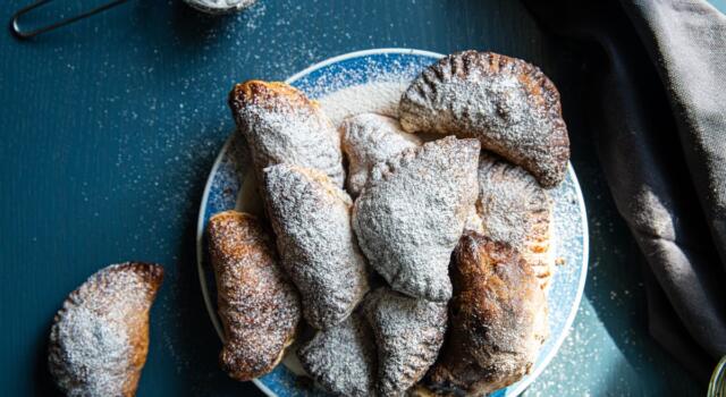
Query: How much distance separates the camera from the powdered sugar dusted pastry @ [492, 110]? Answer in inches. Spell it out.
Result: twenty-eight inches
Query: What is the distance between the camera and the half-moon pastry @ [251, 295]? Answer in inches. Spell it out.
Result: twenty-eight inches
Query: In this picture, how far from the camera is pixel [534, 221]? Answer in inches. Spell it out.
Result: twenty-nine inches
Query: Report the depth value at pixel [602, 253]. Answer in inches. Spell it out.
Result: thirty-two inches
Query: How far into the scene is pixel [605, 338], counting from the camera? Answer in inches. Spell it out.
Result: thirty-two inches
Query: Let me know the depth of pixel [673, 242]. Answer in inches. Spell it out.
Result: thirty inches
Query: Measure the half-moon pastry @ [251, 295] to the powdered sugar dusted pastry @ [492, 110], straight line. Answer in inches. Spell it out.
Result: eight inches
